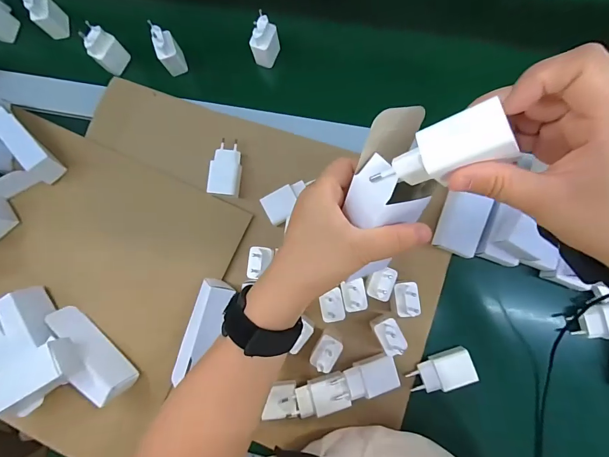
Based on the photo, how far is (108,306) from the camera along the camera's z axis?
51.2 cm

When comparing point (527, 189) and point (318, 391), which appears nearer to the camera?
point (527, 189)

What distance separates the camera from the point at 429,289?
451 millimetres

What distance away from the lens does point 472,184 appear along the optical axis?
0.625 ft

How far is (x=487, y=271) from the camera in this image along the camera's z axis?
0.514 meters

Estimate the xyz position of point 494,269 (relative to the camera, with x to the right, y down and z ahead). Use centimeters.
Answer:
(27.3, 5.9, 50.2)

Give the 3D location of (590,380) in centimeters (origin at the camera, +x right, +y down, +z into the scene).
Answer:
(35.9, 19.0, 44.0)

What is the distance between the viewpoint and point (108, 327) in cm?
50.9

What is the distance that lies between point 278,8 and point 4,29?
18.86 inches

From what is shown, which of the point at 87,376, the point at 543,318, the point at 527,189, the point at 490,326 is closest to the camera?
the point at 527,189

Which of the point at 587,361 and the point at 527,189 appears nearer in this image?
the point at 527,189

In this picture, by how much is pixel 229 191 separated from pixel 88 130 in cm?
24.2

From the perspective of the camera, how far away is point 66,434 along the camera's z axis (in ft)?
1.508

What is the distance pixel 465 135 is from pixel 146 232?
530 mm

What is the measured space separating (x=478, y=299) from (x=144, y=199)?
0.575 m

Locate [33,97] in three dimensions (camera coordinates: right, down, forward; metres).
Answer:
(-0.476, -0.230, 0.615)

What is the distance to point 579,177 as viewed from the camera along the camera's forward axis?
0.167 metres

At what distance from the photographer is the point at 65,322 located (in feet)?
1.459

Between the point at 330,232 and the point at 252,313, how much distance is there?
0.081 meters

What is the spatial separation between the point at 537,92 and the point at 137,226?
0.557 metres

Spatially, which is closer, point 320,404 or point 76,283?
point 320,404

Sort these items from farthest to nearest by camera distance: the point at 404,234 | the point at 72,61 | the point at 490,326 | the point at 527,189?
the point at 72,61
the point at 490,326
the point at 404,234
the point at 527,189

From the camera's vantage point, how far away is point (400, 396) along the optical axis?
1.453ft
